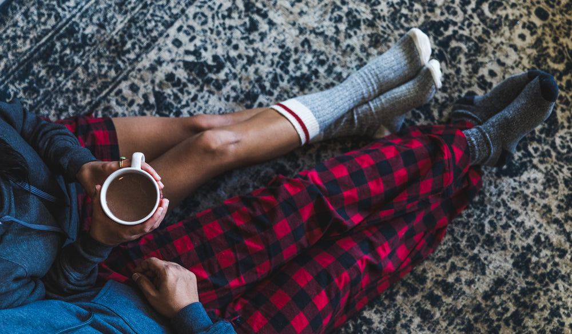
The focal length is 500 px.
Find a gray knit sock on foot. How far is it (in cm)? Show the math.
Pixel: (357, 86)
Endpoints: (292, 124), (429, 44)
Apparent size = √((429 − 292)² + (124 − 44)²) = 159 px
Real size ≈ 36.1 cm
Depth = focal length × real size / apparent size = 500 × 36.1 / 159 = 113.5 cm
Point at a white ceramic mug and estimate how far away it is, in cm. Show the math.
Pixel: (116, 175)
Endpoints: (115, 221), (142, 153)
Apparent size = √((142 − 115)² + (221 − 153)²) = 73 px
Real size ≈ 10.4 cm
Depth = focal length × real size / apparent size = 500 × 10.4 / 73 = 71.2 cm
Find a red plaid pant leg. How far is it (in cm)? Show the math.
Pixel: (316, 223)
Endpoints: (104, 277), (470, 169)
Apparent size = √((470 − 104)² + (277 − 169)²) = 382 px
Real size ≈ 73.8 cm
Depth = focal length × real size / apparent size = 500 × 73.8 / 382 = 96.6 cm
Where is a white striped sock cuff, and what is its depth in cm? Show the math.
Pixel: (299, 118)
Endpoints: (282, 102), (315, 136)
Apparent size = √((315 − 282)² + (136 − 102)²) = 47 px
Real size ≈ 10.1 cm
Depth = focal length × real size / apparent size = 500 × 10.1 / 47 = 107.4 cm
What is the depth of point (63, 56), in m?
1.201
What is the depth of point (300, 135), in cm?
108.0
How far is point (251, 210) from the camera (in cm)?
95.9
